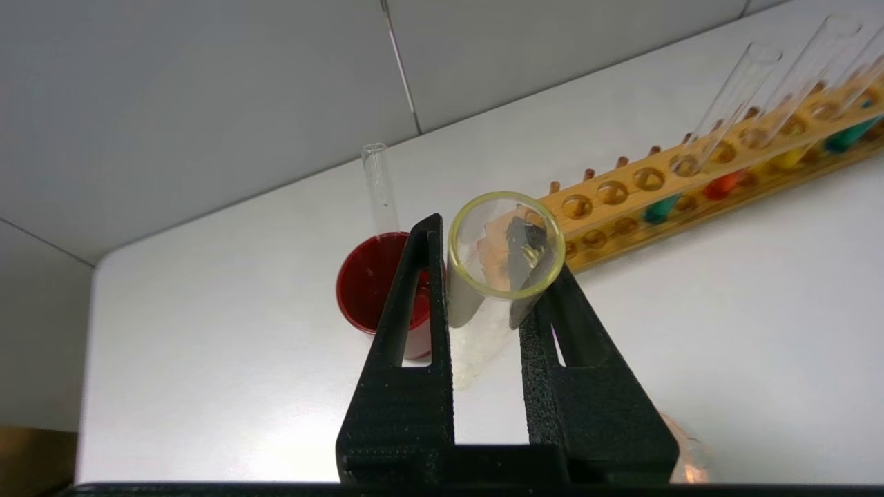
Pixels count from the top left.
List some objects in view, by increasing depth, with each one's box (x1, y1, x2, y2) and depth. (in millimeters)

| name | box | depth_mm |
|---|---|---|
| glass test tube | [644, 43, 782, 224] | 247 |
| wooden test tube rack | [539, 85, 884, 273] | 325 |
| red cup | [336, 232, 431, 360] | 361 |

